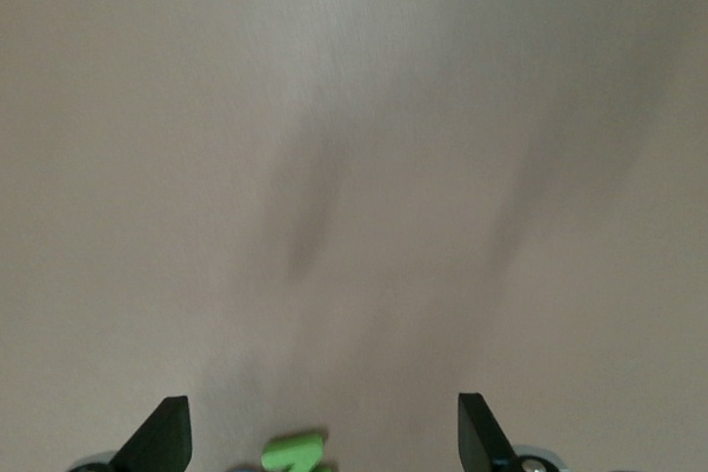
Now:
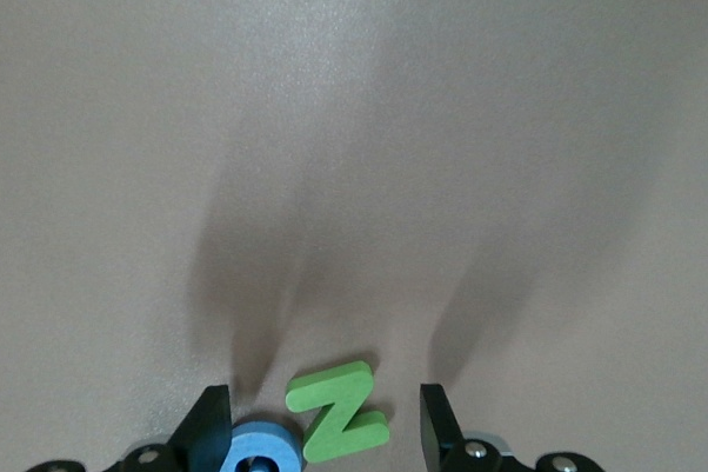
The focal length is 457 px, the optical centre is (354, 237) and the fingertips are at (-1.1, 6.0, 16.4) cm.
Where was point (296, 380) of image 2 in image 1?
[269, 444]
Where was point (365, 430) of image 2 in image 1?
out of view
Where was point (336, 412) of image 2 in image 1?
[296, 469]
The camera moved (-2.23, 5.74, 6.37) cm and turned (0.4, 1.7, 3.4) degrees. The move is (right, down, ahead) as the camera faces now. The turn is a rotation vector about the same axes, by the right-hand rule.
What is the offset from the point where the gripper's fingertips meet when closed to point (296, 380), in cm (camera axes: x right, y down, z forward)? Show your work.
In image 1: (269, 444)
Lens distortion: small
With the camera's turn undone = (269, 444) rotated by (-0.4, -1.7, -3.4) degrees = (267, 454)
Parallax in y = 454 - 380 = 74 px
Pixels from centre = 454 - 237 = 217 px
Depth = (focal length · move down - pixels from centre · move ahead) / parallax = (457 · 5.74 - 217 · 6.37) / 74 = (2623.18 - 1382.29) / 74 = 1240.89 / 74 = 16.8 cm
Right of the camera = (x - centre x) · depth / focal length = (296 - 354) · 16.8 / 457 = -2.1 cm
Down from the camera = (y - centre y) · depth / focal length = (380 - 237) · 16.8 / 457 = 5.3 cm
From the fingertips = (right, down, depth) - fingertips = (-2.1, 5.3, 16.8) - (-1.1, 6.0, 16.4) = (-1.0, -0.7, 0.4) cm
Would closing now pinch that exact spot? maybe
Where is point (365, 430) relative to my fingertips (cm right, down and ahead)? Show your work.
In image 1: out of view, so can't triangulate
Depth ≈ 16.4 cm
Right of the camera = (x - centre x) · depth / focal length = (365 - 354) · 16.4 / 457 = 0.4 cm
Down from the camera = (y - centre y) · depth / focal length = (430 - 237) · 16.4 / 457 = 6.9 cm
From the fingertips = (right, down, depth) - fingertips = (0.4, 6.9, 16.4) - (-1.1, 6.0, 16.4) = (1.5, 0.9, 0.0) cm
Would closing now pinch that exact spot? maybe
